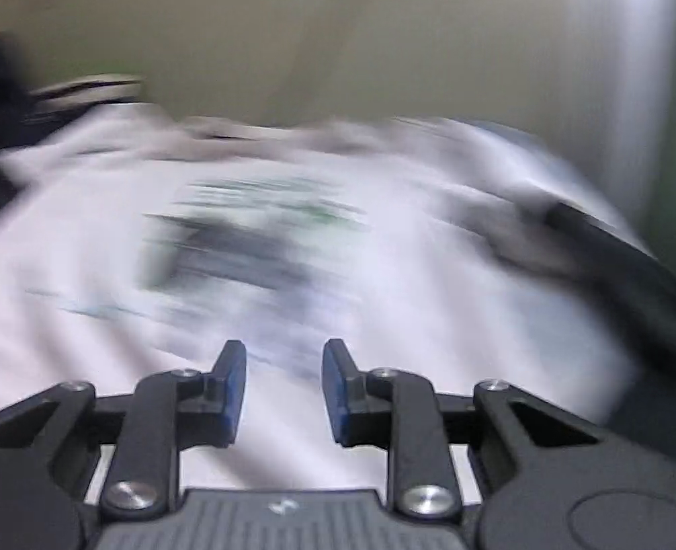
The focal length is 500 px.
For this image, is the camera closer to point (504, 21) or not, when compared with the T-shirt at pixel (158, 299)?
No

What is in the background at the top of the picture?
There is a plain, dull olive-beige surface that looks like a wall.

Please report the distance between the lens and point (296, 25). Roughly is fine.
57 centimetres

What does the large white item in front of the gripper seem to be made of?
Fabric

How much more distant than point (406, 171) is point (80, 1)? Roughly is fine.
7 centimetres

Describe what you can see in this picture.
A dark gripper with two open jaws reaches in from the bottom, facing a large expanse of white material that looks like a shirt with a blurry green and dark grey print. A long black object is at the right, and something dark is at the upper left. Most of the scene beyond the gripper is smeared by motion blur.

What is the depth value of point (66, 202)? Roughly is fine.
35 centimetres

